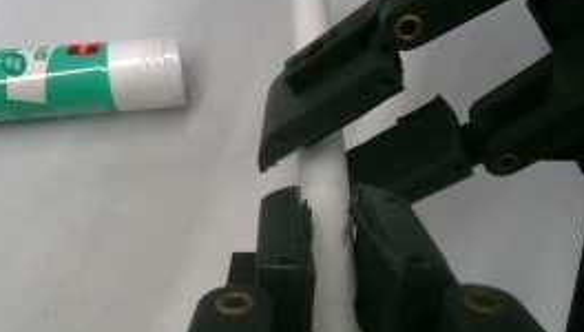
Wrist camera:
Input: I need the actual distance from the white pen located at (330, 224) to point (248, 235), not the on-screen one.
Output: Approx. 0.089m.
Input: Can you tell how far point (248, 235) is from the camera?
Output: Approx. 0.180m.
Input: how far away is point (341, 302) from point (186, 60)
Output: Approx. 0.144m.
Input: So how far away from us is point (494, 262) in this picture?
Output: Approx. 0.189m.
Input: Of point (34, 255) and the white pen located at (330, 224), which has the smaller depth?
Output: The white pen located at (330, 224).
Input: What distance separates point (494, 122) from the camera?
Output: Approx. 0.123m.
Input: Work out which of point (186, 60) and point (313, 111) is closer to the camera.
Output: Point (313, 111).
